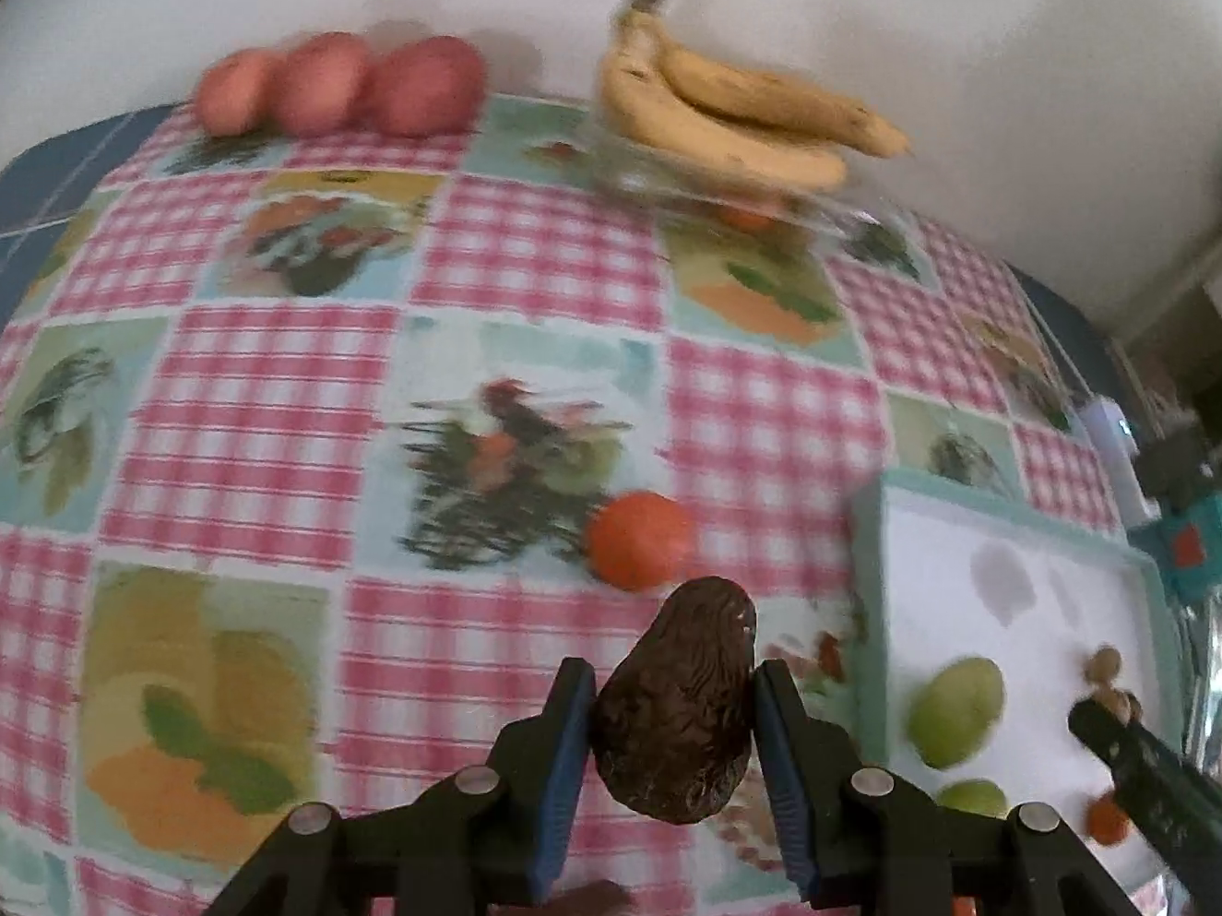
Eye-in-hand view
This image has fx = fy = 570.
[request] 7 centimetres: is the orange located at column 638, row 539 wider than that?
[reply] No.
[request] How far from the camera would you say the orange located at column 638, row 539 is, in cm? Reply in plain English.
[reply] From where the picture was taken, the orange located at column 638, row 539 is about 19.0 centimetres away.
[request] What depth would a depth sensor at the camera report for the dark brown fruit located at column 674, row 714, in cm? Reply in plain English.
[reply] The dark brown fruit located at column 674, row 714 lies at roughly 9.9 centimetres from the camera.
